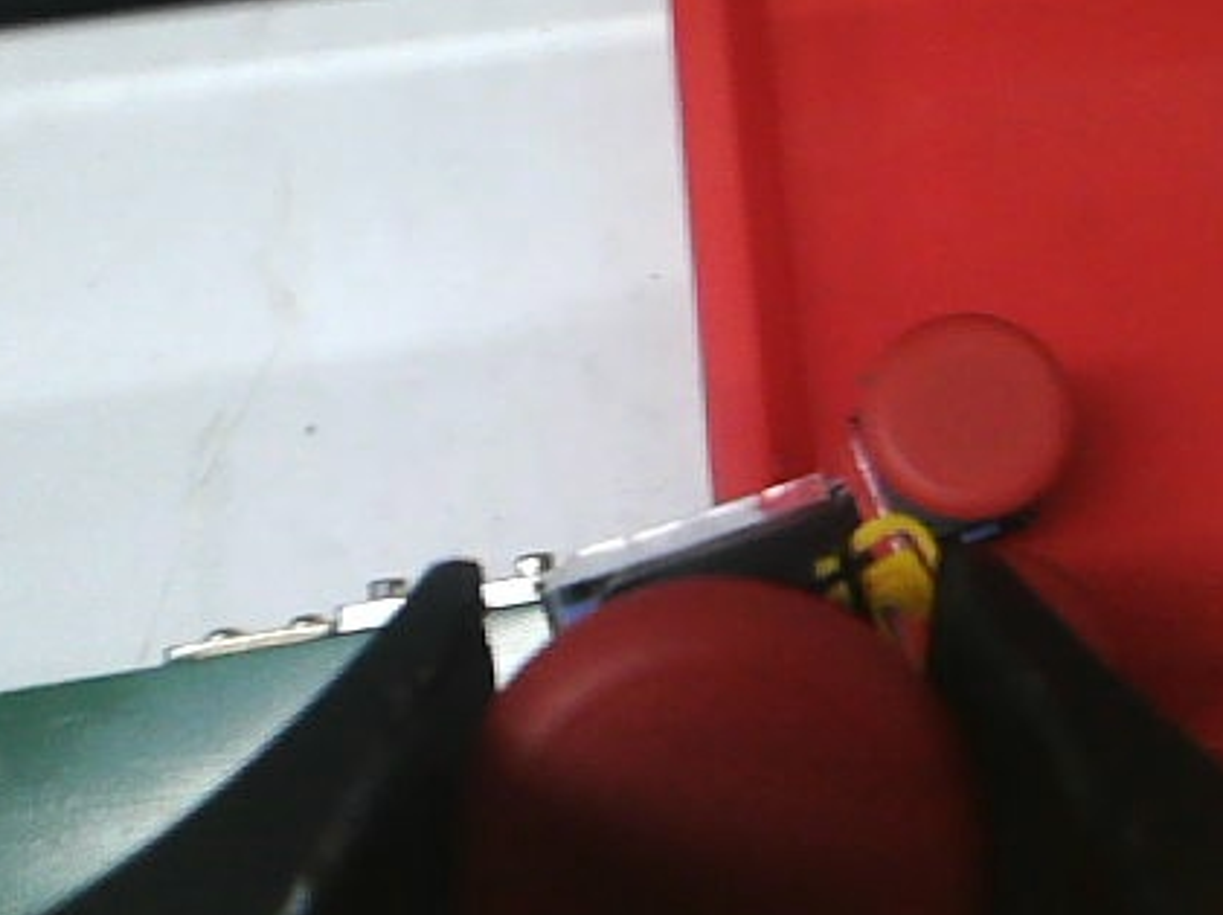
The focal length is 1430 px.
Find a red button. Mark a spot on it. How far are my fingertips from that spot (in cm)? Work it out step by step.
Where the fingertips would meet: at (743, 669), depth ≈ 11.7 cm
Red button: at (968, 419), depth ≈ 25.5 cm
Forward = object depth - fingertip depth = 25.5 - 11.7 = 13.8 cm
Right of the fingertips ≈ 4.4 cm
Down from the fingertips ≈ -0.6 cm
Total distance = √(forward² + right² + down²) = √(13.8² + 4.4² + (-0.6)²) = 14.5 cm
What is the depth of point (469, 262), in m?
0.35
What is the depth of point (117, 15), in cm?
38.4
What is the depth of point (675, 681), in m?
0.10
